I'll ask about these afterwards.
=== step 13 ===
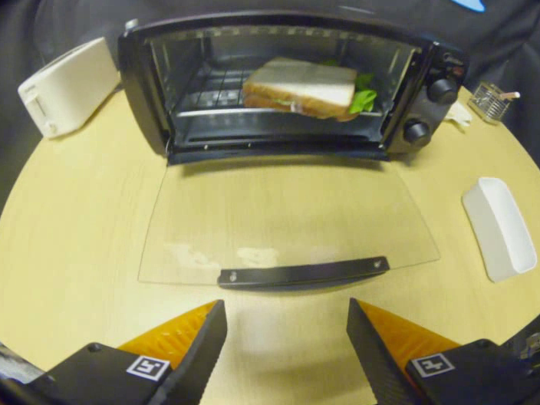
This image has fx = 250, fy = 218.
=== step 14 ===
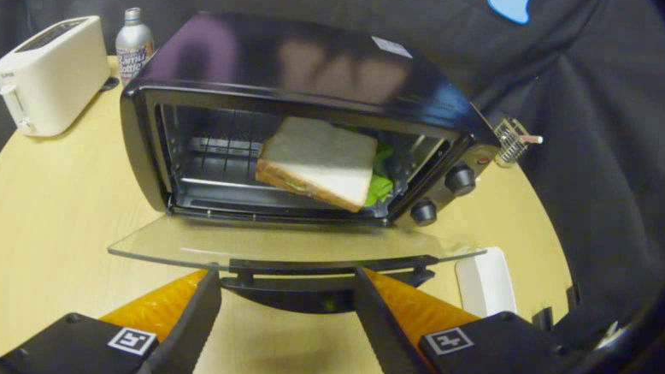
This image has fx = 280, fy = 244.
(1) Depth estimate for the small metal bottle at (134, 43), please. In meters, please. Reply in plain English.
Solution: About 0.284 metres.
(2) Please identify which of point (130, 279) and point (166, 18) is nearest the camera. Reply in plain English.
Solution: It's point (130, 279).
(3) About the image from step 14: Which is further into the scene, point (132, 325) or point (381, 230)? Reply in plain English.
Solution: It's point (381, 230).
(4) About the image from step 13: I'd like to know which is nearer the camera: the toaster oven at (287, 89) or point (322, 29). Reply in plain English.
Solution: It's point (322, 29).
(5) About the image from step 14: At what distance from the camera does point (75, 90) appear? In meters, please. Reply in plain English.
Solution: Somewhere near 0.278 metres.
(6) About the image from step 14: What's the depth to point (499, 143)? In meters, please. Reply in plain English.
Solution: The depth is 0.243 metres.
